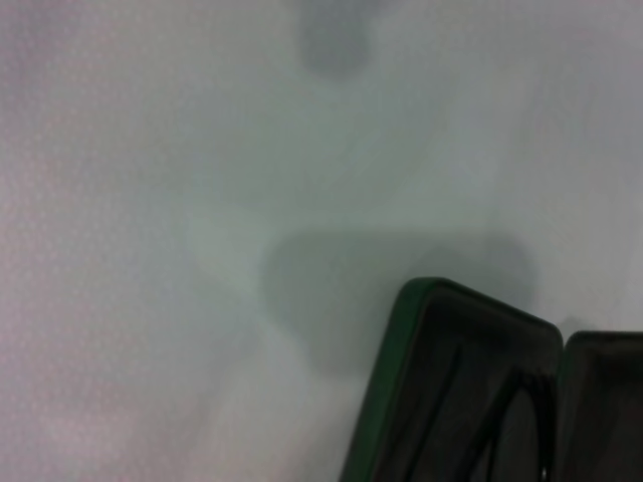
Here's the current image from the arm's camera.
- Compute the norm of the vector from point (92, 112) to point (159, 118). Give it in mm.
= 18
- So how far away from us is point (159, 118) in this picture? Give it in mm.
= 175
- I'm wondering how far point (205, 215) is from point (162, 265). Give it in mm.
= 19
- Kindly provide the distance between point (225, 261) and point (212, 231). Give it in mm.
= 10
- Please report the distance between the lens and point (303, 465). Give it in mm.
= 194
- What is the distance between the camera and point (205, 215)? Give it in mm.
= 180
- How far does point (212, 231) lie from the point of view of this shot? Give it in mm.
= 181
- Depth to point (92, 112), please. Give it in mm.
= 168
